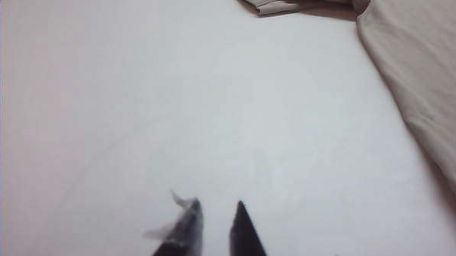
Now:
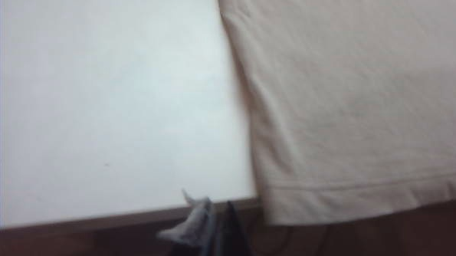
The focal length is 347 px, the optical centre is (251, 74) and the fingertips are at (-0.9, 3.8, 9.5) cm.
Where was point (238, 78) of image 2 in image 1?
[434, 176]
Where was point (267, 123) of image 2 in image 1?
out of view
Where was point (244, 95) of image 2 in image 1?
[444, 193]
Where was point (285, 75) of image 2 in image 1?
out of view
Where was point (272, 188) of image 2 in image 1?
out of view
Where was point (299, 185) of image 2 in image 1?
out of view
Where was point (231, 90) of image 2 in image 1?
[431, 187]
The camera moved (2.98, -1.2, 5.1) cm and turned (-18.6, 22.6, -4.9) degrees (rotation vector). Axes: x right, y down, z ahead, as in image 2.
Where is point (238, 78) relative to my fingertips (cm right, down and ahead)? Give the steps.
Match in image 1: (434, 176)
Lens distortion: small
With the camera's turn undone = (434, 176) rotated by (18.6, -22.6, 4.9) degrees = (275, 62)
Parallax in x = 275 - 238 = 37 px
Pixels from centre = 275 - 251 = 24 px
Depth = (focal length * move right - pixels from centre * move ahead) / parallax = (347 * 2.98 - 24 * 5.1) / 37 = (1034.06 - 122.4) / 37 = 911.66 / 37 = 24.6 cm
Right of the camera = (x - centre x) * depth / focal length = (238 - 251) * 24.6 / 347 = -0.9 cm
Down from the camera = (y - centre y) * depth / focal length = (78 - 74) * 24.6 / 347 = 0.3 cm
From the fingertips = (right, down, depth) - fingertips = (-0.9, 0.3, 24.6) - (-0.9, 3.8, 9.5) = (0.0, -3.5, 15.1) cm
Would closing now pinch that exact spot? no
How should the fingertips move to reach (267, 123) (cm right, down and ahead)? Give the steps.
Match in image 1: out of view, so can't triangulate
Depth: about 22.5 cm
Right of the camera = (x - centre x) * depth / focal length = (267 - 251) * 22.5 / 347 = 1.0 cm
Down from the camera = (y - centre y) * depth / focal length = (123 - 74) * 22.5 / 347 = 3.2 cm
From the fingertips = (right, down, depth) - fingertips = (1.0, 3.2, 22.5) - (-0.9, 3.8, 9.5) = (1.9, -0.6, 13.0) cm
Would closing now pinch that exact spot? no
